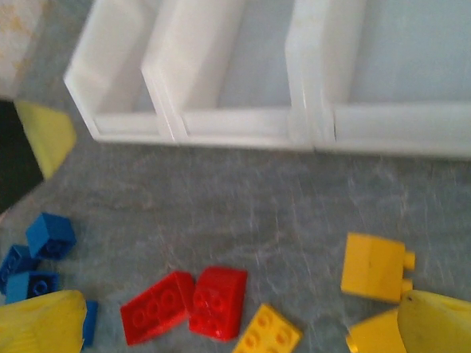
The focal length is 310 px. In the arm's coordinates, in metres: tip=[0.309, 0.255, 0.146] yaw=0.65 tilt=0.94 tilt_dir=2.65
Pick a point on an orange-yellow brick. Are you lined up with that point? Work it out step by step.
Orange-yellow brick: pixel (372, 344)
Where the gripper would land if lowered straight down: (343, 306)
Error right in the image ~ 0.020 m
Error up in the image ~ -0.019 m
Image right, in the arm's axes = (cos(yaw), sin(yaw)) = (cos(0.65), sin(0.65)) = (0.796, 0.605)
Image up, in the arm's axes = (-sin(yaw), cos(yaw)) = (-0.605, 0.796)
Move = error right * image right + error up * image up = 0.020 * (0.796, 0.605) + (-0.019) * (-0.605, 0.796) = (0.027, -0.003) m
Target = tip + move = (0.309, 0.255) + (0.027, -0.003) = (0.336, 0.252) m
Length of the move = sqrt(0.027**2 + (-0.003)**2) = 0.027 m
Lined up (within 0.02 m)? 0.027 >= 0.02, so no
